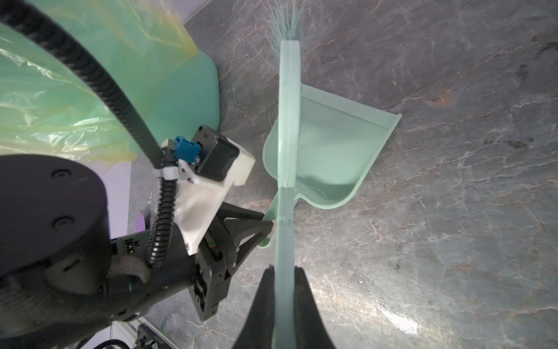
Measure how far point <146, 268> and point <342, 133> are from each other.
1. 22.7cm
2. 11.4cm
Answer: 1. 22.7cm
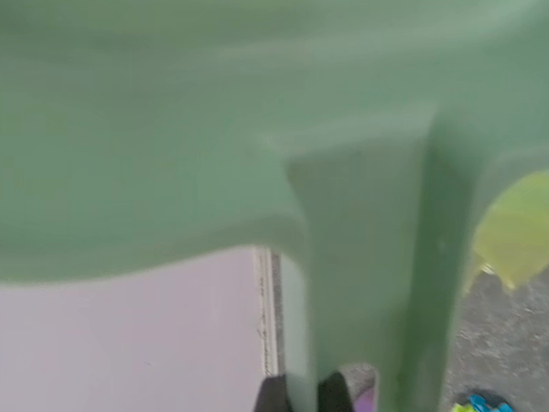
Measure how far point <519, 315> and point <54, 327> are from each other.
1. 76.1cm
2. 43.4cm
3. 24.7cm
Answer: 2. 43.4cm
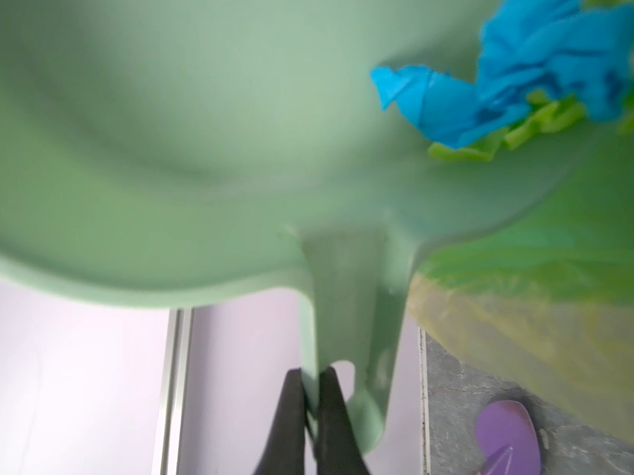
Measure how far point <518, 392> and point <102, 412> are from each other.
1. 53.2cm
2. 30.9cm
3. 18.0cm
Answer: 1. 53.2cm
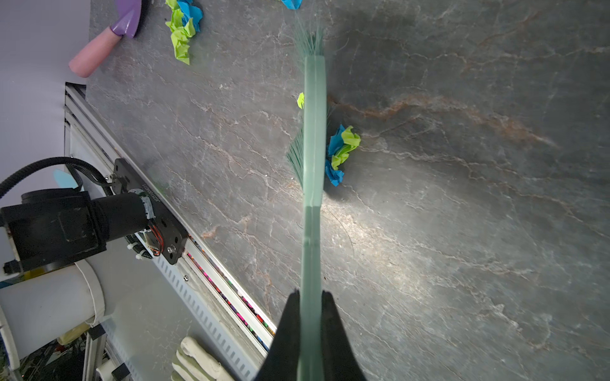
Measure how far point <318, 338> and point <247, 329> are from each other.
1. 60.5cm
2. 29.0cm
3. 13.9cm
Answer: 2. 29.0cm
